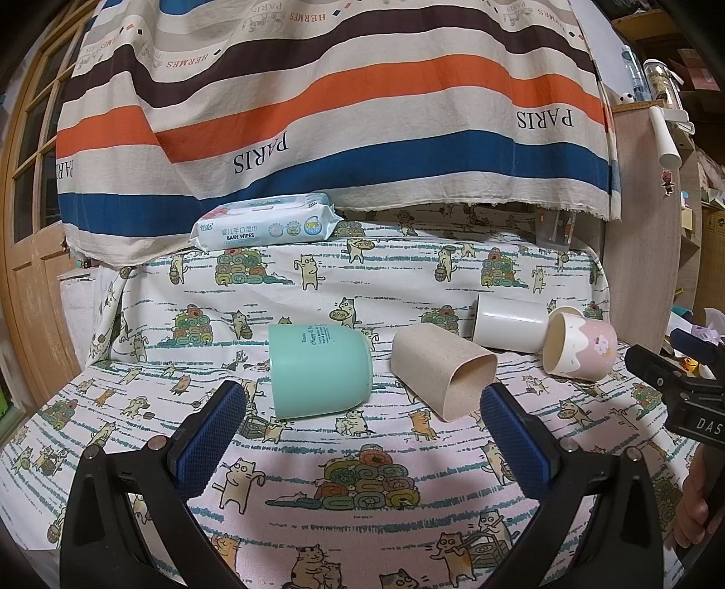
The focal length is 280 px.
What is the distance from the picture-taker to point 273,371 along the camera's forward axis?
0.690 feet

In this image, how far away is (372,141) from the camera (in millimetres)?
378

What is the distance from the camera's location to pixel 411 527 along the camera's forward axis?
13.8 centimetres

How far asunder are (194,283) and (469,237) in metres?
0.462

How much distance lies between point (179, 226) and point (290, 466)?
39.2 cm

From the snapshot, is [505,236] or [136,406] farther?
[505,236]

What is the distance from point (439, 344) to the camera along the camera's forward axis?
0.270 meters

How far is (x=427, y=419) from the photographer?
0.249 m

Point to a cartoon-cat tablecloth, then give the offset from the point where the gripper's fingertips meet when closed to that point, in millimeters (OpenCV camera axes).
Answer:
(363, 512), offset (2, 111, 23)

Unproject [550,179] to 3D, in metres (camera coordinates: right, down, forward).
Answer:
(0.331, -0.215, 0.369)

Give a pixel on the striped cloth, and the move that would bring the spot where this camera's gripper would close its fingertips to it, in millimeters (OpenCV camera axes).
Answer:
(317, 104), offset (-69, -349, 228)

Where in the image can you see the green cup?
[320,372]

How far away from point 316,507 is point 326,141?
46.0 cm

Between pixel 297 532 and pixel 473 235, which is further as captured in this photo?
pixel 473 235

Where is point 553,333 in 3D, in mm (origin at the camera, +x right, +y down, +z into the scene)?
(258, 41, 309)

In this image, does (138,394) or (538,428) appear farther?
(138,394)

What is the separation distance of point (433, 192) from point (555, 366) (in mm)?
308

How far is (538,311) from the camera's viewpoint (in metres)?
0.343

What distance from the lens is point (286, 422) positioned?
248 mm

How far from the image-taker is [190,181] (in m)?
0.373

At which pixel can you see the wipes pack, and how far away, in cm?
(265,227), 35.0 cm
